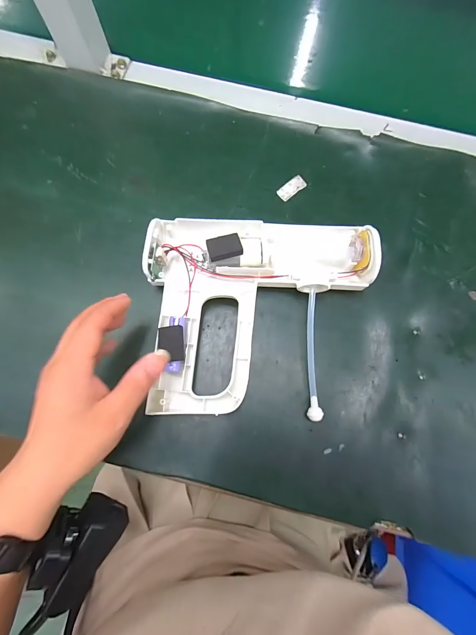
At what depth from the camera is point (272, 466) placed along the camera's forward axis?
27.7cm

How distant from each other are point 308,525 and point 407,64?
129.5cm

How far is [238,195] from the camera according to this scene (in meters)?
0.342

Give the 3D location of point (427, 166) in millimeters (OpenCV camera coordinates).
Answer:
(211, -168, 343)

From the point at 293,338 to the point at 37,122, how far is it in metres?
0.387

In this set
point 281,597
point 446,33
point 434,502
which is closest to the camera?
point 281,597

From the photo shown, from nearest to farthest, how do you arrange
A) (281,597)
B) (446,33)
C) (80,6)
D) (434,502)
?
(281,597)
(434,502)
(80,6)
(446,33)

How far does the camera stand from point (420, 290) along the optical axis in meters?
0.321

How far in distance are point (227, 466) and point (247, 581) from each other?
0.094 meters

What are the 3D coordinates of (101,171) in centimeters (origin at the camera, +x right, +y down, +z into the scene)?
(-15.3, -16.3, 34.5)

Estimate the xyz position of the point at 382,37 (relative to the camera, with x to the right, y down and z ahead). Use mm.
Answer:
(462, -893, 986)

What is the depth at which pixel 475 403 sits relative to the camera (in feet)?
0.991

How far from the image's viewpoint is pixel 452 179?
0.346m

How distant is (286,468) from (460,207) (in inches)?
13.16

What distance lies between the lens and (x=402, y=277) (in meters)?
0.324

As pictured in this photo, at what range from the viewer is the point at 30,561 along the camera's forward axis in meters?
0.196

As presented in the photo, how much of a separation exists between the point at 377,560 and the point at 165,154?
0.541m

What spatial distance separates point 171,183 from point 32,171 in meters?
0.157

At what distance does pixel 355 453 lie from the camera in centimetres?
28.5

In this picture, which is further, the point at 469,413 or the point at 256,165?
the point at 256,165

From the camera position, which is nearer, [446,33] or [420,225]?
[420,225]

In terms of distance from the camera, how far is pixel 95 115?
36.1 cm

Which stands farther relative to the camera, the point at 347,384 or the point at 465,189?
the point at 465,189
